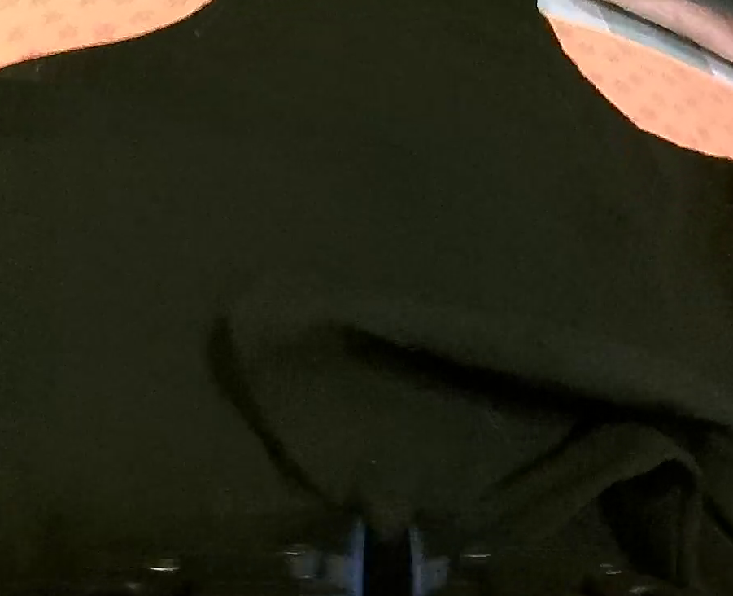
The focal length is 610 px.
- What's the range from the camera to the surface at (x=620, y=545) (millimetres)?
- 166 millimetres
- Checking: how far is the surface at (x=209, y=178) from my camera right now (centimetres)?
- 20.8 centimetres
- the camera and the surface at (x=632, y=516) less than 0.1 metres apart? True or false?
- false
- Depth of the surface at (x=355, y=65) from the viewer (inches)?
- 10.1 inches
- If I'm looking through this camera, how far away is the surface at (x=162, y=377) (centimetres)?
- 17.1 centimetres
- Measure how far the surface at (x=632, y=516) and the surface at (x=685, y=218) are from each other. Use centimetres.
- 15.3 centimetres
